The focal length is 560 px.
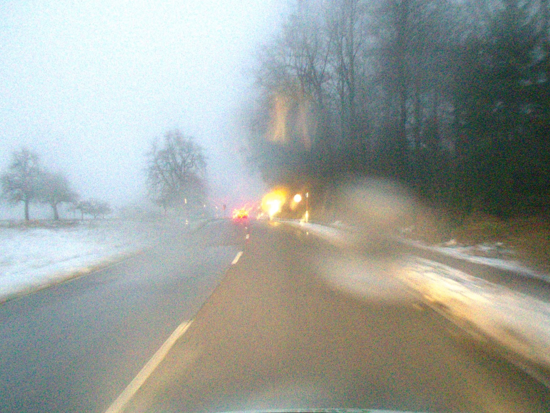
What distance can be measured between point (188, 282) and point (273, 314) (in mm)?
4214

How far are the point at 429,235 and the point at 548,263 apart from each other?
1283 centimetres

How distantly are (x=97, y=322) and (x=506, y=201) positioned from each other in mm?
24678

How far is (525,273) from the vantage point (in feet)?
41.6

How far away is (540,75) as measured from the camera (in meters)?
19.0

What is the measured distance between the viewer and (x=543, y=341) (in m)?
5.79

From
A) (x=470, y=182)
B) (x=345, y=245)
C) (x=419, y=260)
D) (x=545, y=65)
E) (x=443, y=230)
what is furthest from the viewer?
(x=470, y=182)

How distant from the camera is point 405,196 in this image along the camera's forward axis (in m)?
39.2

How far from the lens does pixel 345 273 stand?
42.4 feet

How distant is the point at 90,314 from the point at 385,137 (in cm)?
3531

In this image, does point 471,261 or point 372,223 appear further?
point 372,223

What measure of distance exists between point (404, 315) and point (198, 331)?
2.96 meters

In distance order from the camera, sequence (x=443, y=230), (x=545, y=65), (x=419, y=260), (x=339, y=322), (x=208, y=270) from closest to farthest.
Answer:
(x=339, y=322) < (x=208, y=270) < (x=419, y=260) < (x=545, y=65) < (x=443, y=230)

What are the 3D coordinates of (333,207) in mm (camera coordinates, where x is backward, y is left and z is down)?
(-51477, -5438, 120)

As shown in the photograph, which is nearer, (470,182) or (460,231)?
(460,231)

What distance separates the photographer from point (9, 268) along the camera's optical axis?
16192mm

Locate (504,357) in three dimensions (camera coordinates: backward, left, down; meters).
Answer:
(-5.66, -2.37, 1.48)

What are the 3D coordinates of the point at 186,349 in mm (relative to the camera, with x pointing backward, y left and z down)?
(-6287, 991, 1525)

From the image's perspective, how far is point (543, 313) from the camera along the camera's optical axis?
7279 millimetres

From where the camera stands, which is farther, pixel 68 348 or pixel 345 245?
pixel 345 245

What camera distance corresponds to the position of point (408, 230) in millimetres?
30369

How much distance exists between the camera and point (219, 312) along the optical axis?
8232 millimetres

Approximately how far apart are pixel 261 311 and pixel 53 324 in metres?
2.91
